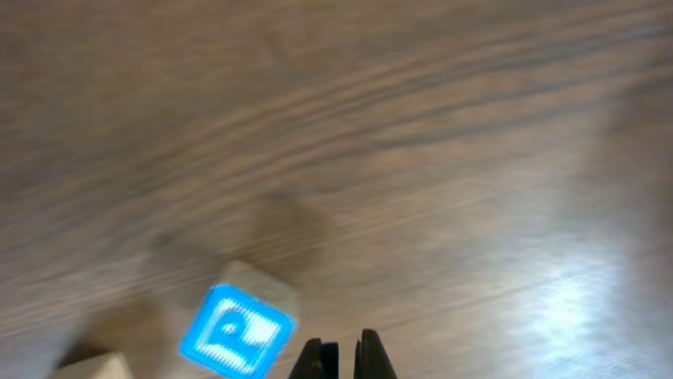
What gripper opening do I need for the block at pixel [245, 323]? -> About 3.1 centimeters.
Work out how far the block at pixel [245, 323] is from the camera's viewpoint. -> About 13.9 centimeters.
